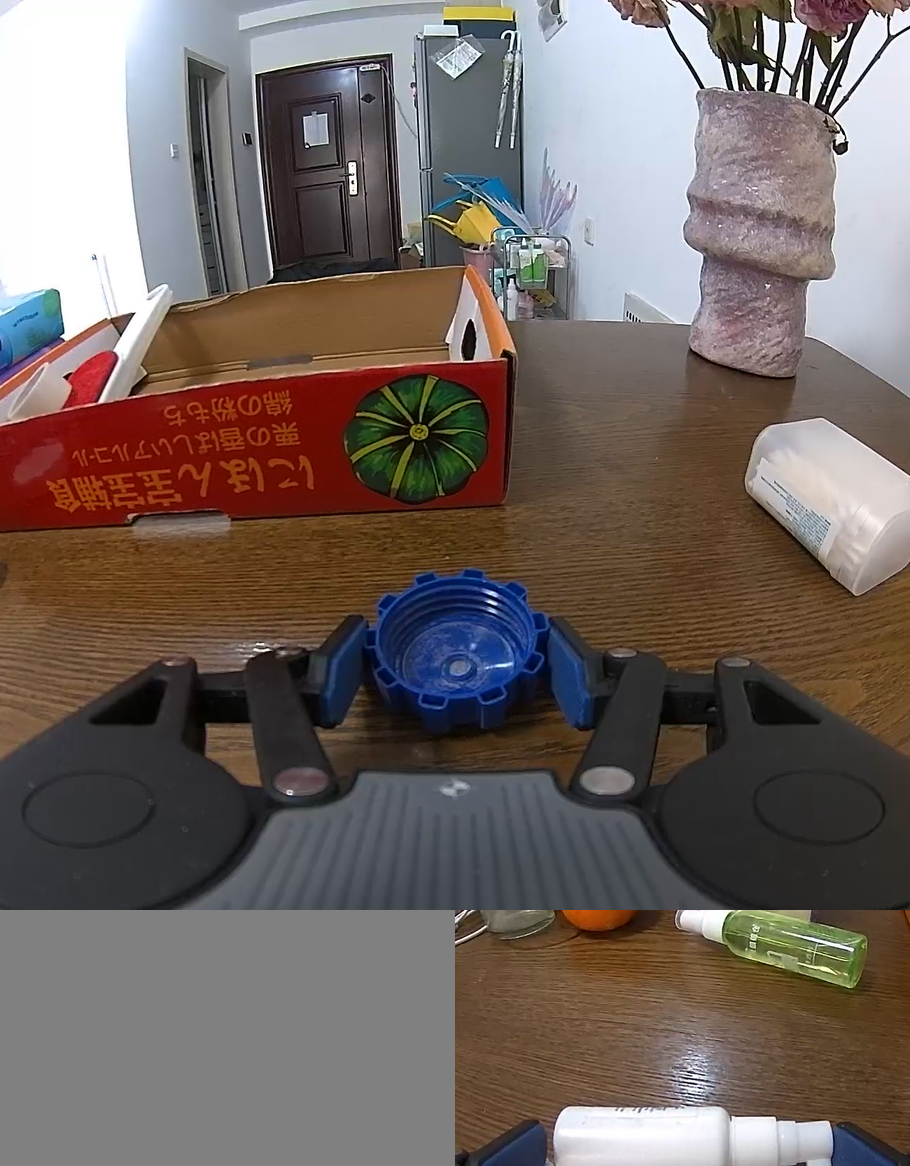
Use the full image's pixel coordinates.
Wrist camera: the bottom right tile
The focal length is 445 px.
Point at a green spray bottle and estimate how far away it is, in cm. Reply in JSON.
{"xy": [786, 946], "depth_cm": 25.3}
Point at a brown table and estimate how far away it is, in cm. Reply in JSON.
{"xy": [631, 1030], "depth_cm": 23.2}
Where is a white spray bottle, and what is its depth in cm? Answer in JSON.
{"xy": [656, 1146], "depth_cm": 13.2}
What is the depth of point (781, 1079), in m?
0.195
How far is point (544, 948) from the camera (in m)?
0.319
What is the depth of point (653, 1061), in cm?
21.2
